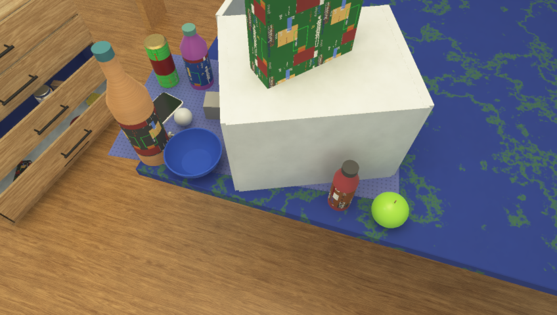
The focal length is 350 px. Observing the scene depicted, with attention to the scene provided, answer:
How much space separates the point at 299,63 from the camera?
59.2 cm

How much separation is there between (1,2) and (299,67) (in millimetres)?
1284

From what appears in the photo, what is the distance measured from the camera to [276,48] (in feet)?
1.75

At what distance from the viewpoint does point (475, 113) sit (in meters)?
0.87

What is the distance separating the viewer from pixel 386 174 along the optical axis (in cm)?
76.2

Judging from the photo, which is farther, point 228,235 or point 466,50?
point 228,235

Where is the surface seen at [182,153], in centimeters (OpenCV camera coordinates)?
(-21.6, -0.8, 79.5)

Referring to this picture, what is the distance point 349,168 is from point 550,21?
92.9cm

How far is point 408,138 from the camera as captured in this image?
651 mm

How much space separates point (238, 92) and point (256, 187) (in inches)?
9.16

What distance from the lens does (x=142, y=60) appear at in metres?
2.17

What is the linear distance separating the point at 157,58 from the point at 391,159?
0.57m

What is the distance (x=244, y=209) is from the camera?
164.4 cm

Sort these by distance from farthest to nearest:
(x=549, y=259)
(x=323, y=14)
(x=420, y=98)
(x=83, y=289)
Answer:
1. (x=83, y=289)
2. (x=549, y=259)
3. (x=420, y=98)
4. (x=323, y=14)

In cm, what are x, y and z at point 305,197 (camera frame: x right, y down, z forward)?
(5.7, 8.6, 74.8)

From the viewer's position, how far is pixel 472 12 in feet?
3.57

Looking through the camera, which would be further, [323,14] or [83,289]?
[83,289]

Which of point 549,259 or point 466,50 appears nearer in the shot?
point 549,259

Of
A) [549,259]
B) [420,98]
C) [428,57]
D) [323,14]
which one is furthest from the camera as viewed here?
[428,57]

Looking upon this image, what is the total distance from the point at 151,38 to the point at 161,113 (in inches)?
6.90

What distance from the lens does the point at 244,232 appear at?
5.197ft

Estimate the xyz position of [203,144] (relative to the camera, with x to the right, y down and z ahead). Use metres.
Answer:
(-0.172, -0.031, 0.804)

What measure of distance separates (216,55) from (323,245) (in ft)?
3.15
